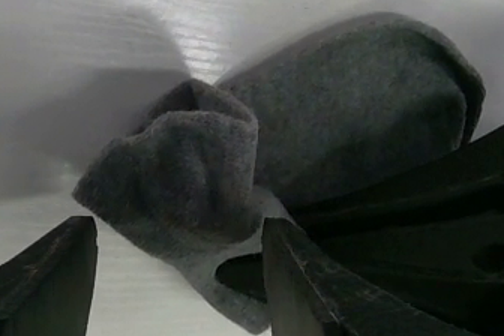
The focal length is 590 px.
How far ahead along the tool axis is the grey sock at pixel 368,99 from the TCP? Answer in mm. Return JSON. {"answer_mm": 53}
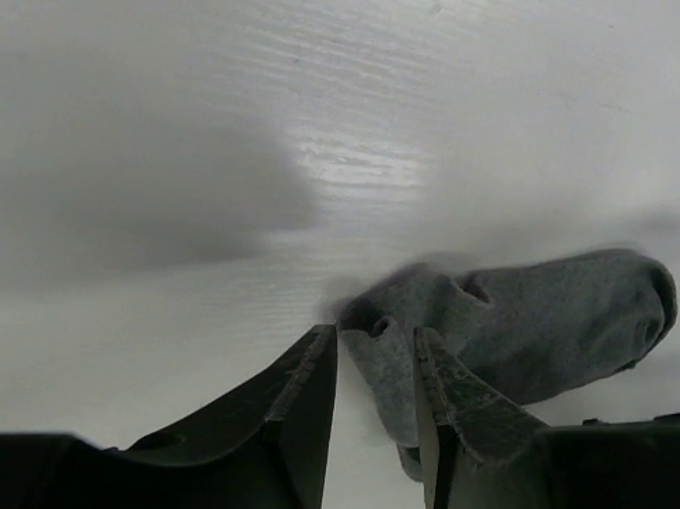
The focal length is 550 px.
How far ahead along the tool axis is the grey sock at pixel 550,327 from the TCP? Answer in mm. Return JSON. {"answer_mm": 55}
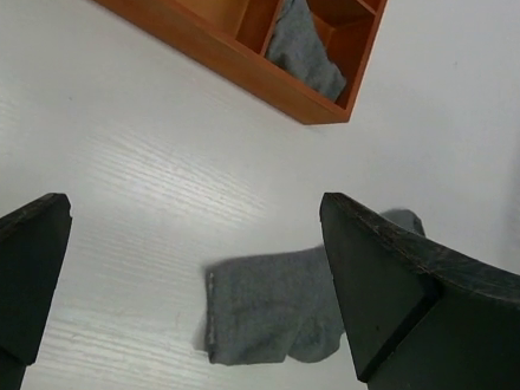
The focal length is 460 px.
How far ahead along the tool axis is the grey sock at pixel 273,310 from the TCP? Answer in mm. Return JSON. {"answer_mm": 49}
